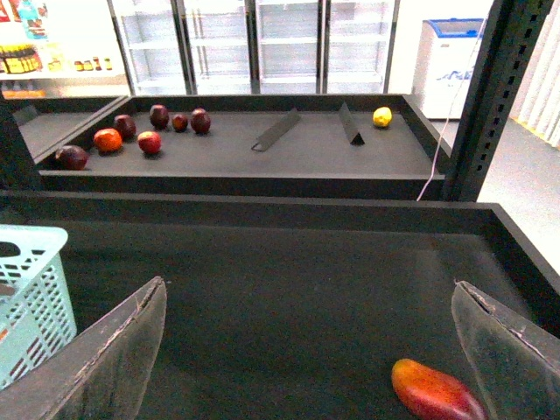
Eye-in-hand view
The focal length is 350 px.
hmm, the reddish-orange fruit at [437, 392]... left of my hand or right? Right
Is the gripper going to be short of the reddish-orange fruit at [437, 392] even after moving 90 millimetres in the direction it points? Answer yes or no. Yes
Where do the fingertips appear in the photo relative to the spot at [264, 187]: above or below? Below
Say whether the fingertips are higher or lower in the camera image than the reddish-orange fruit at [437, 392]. Higher
